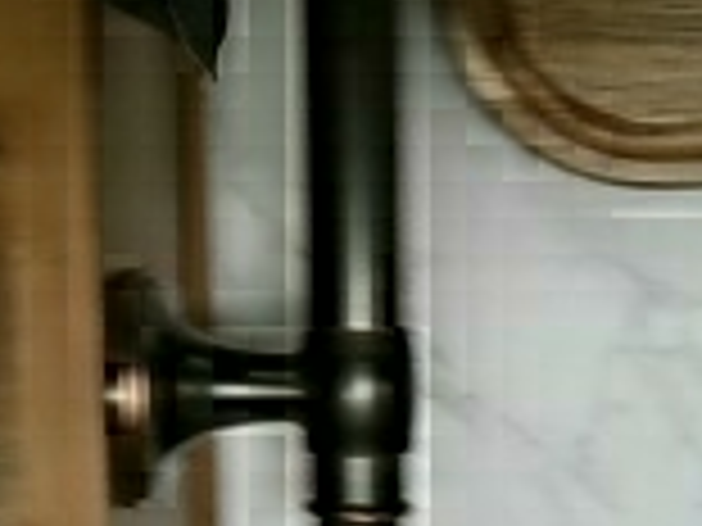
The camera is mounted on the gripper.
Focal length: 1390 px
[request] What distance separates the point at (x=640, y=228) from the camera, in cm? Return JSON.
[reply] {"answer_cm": 38.0}
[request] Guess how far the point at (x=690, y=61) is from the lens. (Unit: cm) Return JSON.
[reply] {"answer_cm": 36.2}
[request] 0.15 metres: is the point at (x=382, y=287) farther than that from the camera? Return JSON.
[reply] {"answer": true}
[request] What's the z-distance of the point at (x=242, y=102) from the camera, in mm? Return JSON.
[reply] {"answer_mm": 385}
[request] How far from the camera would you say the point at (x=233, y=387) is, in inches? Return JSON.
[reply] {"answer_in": 11.9}
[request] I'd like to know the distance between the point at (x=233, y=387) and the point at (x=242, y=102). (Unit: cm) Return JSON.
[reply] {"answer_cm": 10.8}
